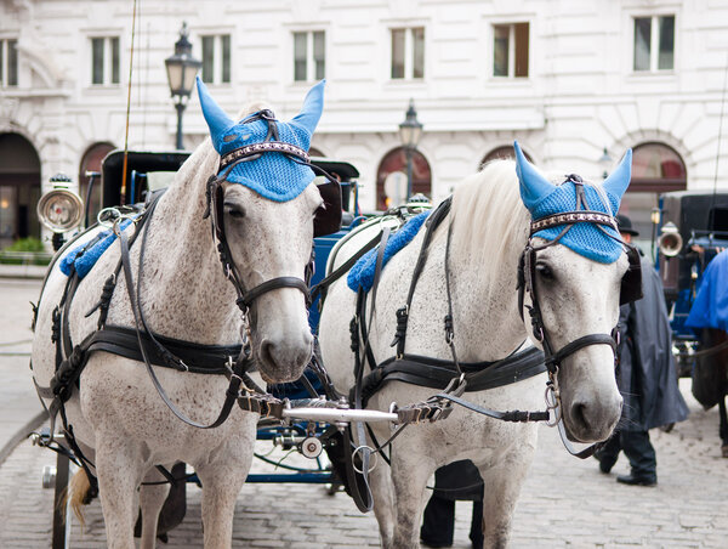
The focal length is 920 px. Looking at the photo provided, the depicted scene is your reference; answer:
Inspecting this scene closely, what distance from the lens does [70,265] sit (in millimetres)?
4133

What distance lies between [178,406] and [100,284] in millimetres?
642

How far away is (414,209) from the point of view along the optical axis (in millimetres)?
5477

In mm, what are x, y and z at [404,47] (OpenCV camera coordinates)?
(1202, -6691, 27281)

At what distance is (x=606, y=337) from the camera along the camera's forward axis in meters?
2.97

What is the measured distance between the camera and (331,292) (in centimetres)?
512

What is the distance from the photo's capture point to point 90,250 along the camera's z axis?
4008mm

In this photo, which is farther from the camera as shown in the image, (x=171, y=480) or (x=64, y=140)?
(x=64, y=140)

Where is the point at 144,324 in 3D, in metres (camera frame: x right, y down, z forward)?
(-0.81, 0.19, 3.39)

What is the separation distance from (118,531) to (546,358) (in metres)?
1.67

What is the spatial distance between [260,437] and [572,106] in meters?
22.4

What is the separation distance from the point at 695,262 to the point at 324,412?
852 centimetres

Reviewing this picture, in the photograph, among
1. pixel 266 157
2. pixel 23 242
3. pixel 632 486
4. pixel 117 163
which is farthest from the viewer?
pixel 23 242

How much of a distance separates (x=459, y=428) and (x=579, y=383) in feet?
2.69

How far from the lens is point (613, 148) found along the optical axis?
25.5 meters

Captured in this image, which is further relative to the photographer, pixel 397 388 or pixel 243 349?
pixel 397 388

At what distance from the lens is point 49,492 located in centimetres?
655

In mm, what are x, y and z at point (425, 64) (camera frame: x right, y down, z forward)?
(1791, -6118, 26969)

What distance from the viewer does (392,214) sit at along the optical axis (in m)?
5.64

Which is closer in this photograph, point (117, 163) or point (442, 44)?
point (117, 163)

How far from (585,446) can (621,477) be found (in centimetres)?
407

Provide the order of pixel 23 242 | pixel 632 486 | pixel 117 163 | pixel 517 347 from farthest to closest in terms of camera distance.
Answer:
pixel 23 242
pixel 632 486
pixel 117 163
pixel 517 347

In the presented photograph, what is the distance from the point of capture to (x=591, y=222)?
10.2 ft
